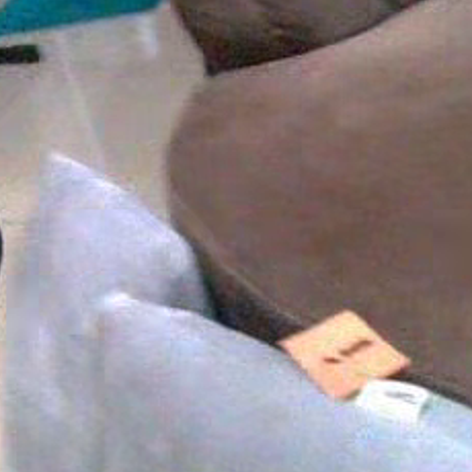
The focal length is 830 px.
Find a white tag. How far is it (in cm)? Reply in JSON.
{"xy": [397, 401], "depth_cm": 38.0}
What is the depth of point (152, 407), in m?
0.44
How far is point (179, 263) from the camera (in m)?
0.53
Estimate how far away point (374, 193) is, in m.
0.49
